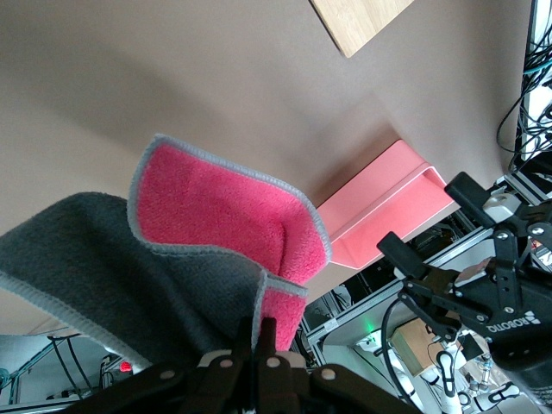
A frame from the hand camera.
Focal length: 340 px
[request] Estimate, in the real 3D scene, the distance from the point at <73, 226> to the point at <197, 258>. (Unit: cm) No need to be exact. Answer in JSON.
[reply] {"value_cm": 6}
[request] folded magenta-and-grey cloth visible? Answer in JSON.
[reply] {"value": true}
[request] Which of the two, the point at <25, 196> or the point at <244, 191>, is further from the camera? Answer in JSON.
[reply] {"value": "point at <25, 196>"}
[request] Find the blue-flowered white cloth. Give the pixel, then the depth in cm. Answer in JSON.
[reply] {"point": null, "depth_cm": null}
